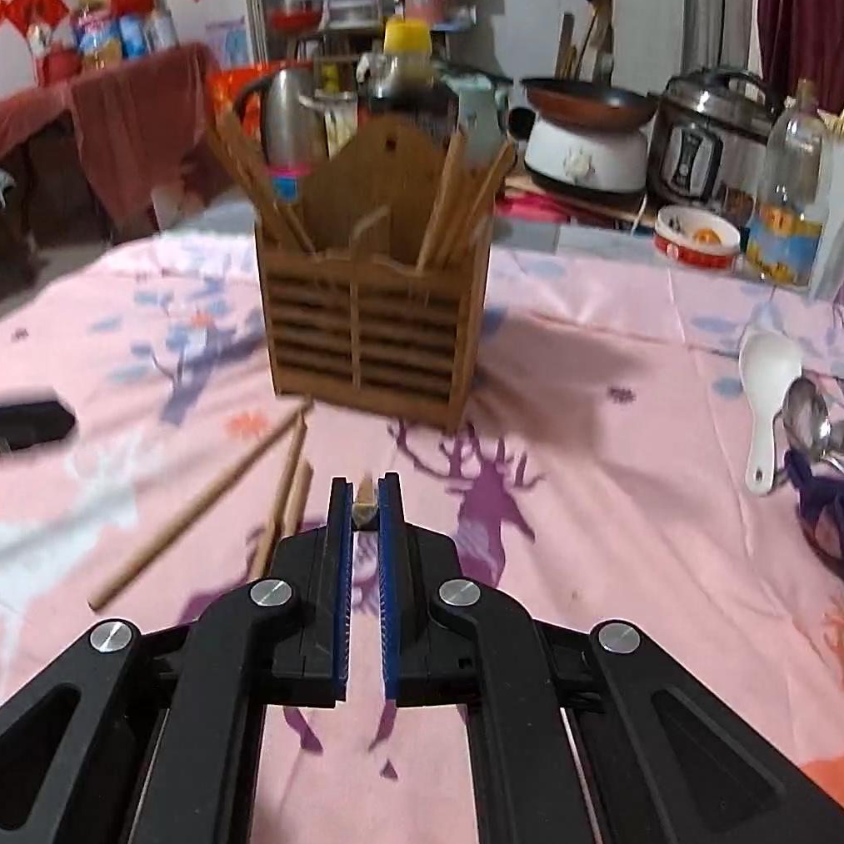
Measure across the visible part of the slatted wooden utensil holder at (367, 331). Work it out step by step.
Real span ≈ 20.3 cm
Opposite edges: (349, 407), (393, 118)
Span in pixels = sqrt((393 - 349)^2 + (407 - 118)^2) = 292 px
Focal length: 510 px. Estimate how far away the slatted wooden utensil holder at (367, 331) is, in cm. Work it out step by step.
Distance from the camera = focal length * real span / span in pixels = 510 * 20.3 / 292 = 35.5 cm
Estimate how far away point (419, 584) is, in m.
0.08
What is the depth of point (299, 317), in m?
0.34
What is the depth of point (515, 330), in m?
0.45
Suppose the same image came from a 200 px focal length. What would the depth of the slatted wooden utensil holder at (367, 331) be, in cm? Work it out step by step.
Distance from the camera = focal length * real span / span in pixels = 200 * 20.3 / 292 = 13.9 cm
